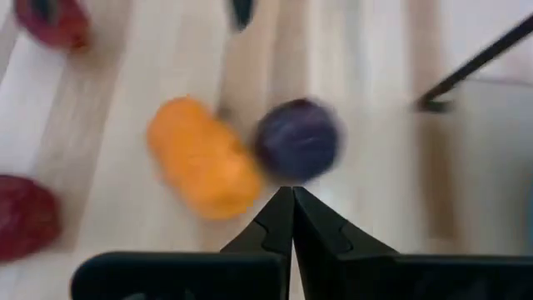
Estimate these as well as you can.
From the purple fruit at 298,137 to the red fruit at 30,228: what is the 3D move in camera-relative left/right, up/down and forward/back? Answer in inches.
left by 6.5, down by 2.2, back by 0.3
Is the purple fruit at 298,137 less than 1 in in width?
Nope.
